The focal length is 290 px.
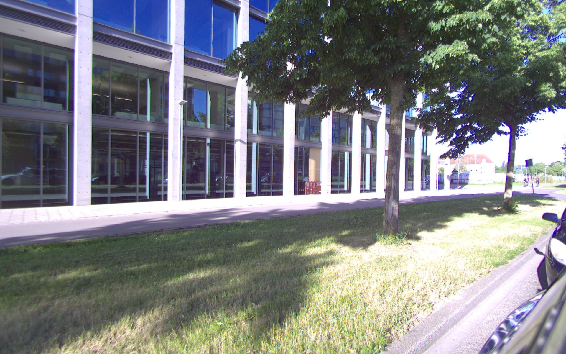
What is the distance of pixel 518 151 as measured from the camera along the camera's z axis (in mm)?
12911

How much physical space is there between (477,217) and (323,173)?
470 inches

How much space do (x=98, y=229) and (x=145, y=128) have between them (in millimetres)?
8432

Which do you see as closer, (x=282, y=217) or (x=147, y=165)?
(x=282, y=217)

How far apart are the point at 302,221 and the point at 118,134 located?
22.9 m

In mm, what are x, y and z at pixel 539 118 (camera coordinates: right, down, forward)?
(11606, -2355, 13050)

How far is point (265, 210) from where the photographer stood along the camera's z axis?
11556 mm

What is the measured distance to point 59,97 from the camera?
1269cm

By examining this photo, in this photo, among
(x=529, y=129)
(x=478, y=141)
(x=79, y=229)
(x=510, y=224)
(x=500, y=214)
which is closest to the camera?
(x=79, y=229)

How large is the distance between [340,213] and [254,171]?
1130 centimetres

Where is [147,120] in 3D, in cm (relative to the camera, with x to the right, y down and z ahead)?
(-676, -262, 1500)

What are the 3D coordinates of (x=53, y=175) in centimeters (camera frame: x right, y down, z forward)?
(-971, 9, 1259)

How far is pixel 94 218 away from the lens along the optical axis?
895cm

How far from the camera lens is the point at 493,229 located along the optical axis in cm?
757

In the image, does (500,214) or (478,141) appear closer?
(500,214)

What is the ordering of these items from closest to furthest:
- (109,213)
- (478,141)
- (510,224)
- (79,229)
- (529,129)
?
(79,229) < (510,224) < (109,213) < (529,129) < (478,141)

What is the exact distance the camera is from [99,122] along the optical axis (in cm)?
1352

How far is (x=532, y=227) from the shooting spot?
797 centimetres

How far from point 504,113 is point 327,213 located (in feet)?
33.6

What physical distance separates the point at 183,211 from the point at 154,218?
1683 millimetres

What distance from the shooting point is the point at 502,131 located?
1546cm

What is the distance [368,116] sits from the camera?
27.3 m

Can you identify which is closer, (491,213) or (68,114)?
(491,213)
